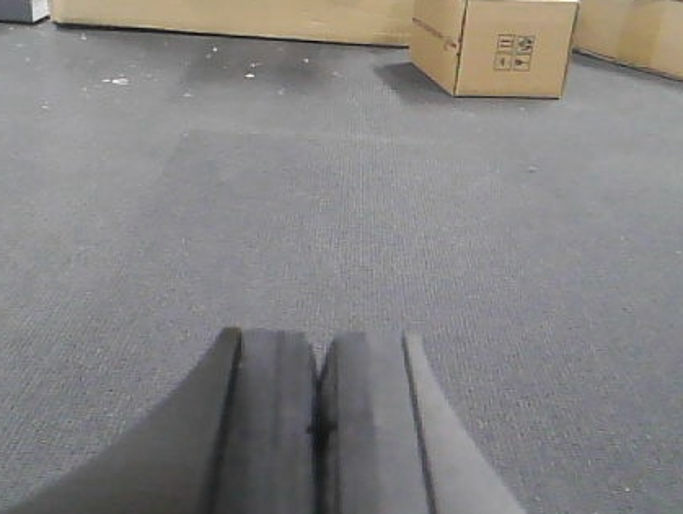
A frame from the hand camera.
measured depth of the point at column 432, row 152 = 0.631 m
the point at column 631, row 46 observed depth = 0.946 m
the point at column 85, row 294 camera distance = 0.399 m
